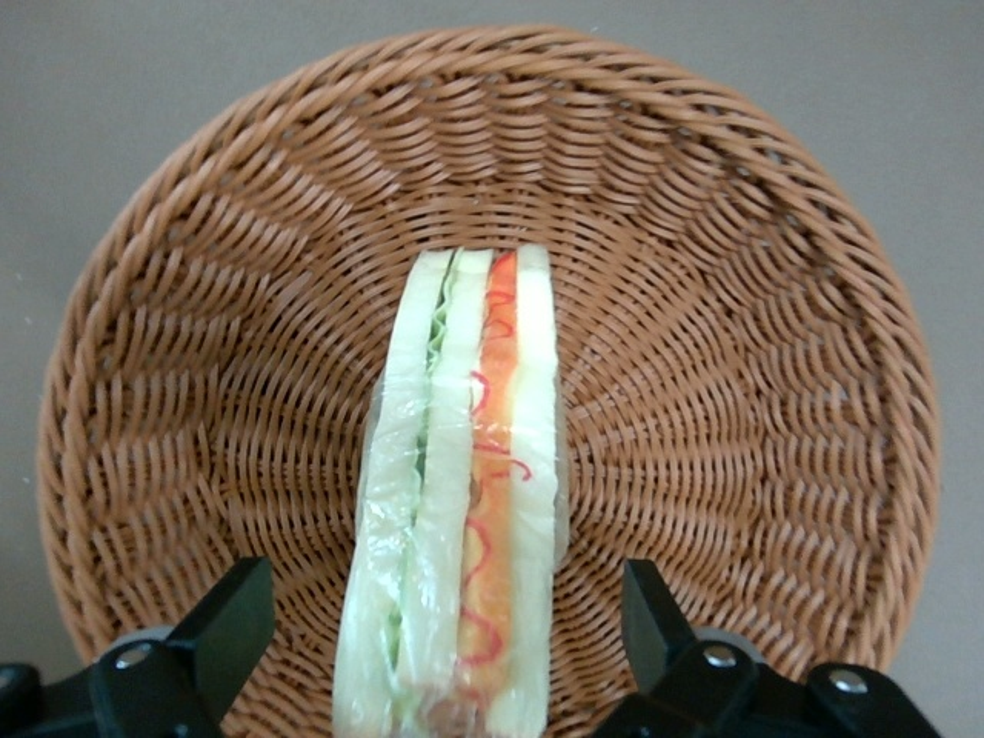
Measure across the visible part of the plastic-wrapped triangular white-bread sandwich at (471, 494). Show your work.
Physical size ≈ 5.5 cm
Edges: (360, 482), (566, 506)
Apparent size = √((566 - 360)² + (506 - 482)²) = 207 px
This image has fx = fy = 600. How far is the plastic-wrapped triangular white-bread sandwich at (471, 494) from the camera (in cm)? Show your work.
Depth = focal length · physical size / apparent size = 600 · 5.5 / 207 = 15.9 cm
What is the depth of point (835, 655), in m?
0.21
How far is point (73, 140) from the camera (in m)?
0.23
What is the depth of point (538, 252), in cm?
20.4
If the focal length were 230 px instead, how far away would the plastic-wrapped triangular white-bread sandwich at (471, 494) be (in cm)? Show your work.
Depth = focal length · physical size / apparent size = 230 · 5.5 / 207 = 6.1 cm
